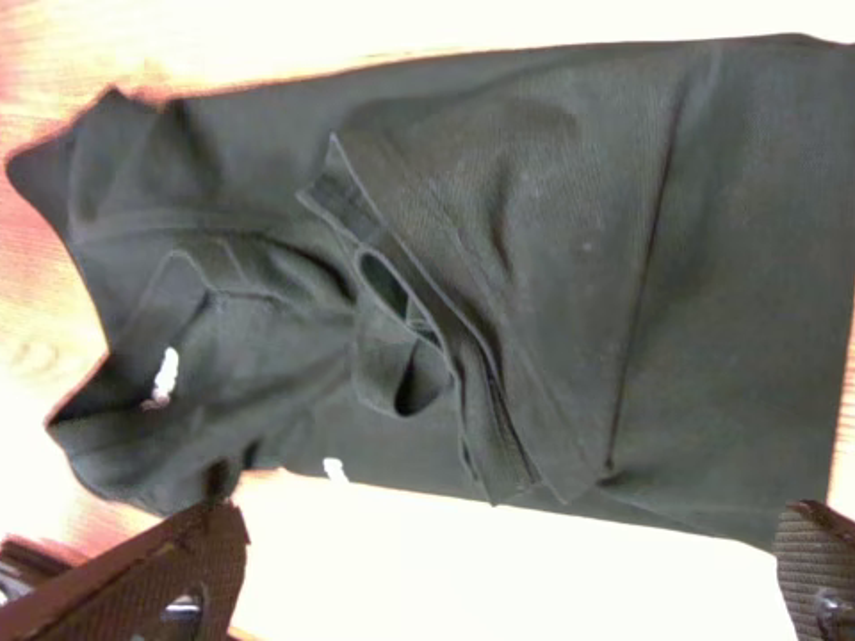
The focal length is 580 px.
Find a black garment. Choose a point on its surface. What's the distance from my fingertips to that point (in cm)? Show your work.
Where the fingertips would meet: pixel (508, 530), depth ≈ 9.5 cm
Black garment: pixel (537, 243), depth ≈ 23.4 cm
Ahead = object depth − fingertip depth = 23.4 − 9.5 = 13.9 cm
Right of the fingertips ≈ 1.1 cm
Down from the fingertips ≈ -6.5 cm
Distance = √(ahead² + right² + down²) = √(13.9² + 1.1² + (-6.5)²) = 15.4 cm
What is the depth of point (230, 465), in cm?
30.8
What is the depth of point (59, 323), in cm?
38.2
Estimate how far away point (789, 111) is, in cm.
19.8
